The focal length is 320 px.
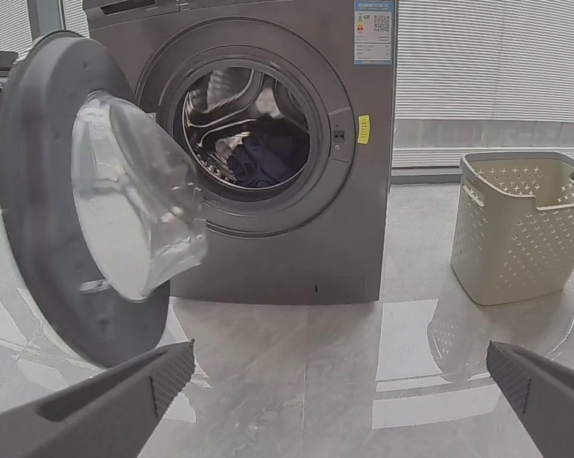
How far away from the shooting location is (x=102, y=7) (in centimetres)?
47.1

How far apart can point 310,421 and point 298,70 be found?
666 mm

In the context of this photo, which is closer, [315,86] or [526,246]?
[315,86]

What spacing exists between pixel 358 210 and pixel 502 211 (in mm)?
317

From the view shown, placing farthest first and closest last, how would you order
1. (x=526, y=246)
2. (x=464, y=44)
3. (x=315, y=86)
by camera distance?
(x=464, y=44) > (x=526, y=246) > (x=315, y=86)

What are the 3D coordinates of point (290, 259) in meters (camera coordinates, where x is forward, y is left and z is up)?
(0.751, -0.006, -0.071)

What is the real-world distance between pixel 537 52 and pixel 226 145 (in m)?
1.368

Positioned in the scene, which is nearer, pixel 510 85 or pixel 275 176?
pixel 275 176

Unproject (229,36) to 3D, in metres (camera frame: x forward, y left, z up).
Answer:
(0.490, 0.110, 0.330)

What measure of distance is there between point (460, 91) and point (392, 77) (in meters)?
0.903

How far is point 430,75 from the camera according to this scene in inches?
43.54

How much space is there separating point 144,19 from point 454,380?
949 millimetres

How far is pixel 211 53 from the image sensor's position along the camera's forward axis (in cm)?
51.3

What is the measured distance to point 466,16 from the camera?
0.938m

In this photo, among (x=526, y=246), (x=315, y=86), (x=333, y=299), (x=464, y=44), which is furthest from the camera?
(x=464, y=44)

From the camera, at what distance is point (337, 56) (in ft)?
1.583

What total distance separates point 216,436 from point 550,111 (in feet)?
5.832

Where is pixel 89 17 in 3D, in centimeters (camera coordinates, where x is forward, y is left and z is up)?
(48.6, 39.8, 39.0)

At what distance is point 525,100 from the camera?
1.114 metres

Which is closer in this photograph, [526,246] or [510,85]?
[526,246]

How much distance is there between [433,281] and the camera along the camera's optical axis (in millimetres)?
855

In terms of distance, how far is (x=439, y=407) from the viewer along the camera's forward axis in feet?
1.840

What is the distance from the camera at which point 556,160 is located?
71.8cm
